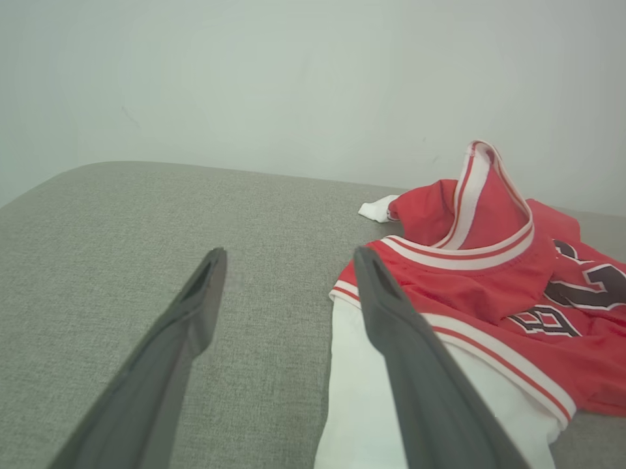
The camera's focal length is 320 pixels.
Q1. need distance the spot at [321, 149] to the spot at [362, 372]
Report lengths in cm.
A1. About 50.3 cm

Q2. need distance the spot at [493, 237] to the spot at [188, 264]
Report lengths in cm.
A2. About 25.3 cm

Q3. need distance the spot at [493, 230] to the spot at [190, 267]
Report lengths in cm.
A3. About 25.2 cm

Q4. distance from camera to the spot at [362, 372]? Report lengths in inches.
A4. About 7.4 in

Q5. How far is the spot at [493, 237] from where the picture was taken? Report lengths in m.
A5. About 0.268 m

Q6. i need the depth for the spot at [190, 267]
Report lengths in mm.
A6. About 254 mm

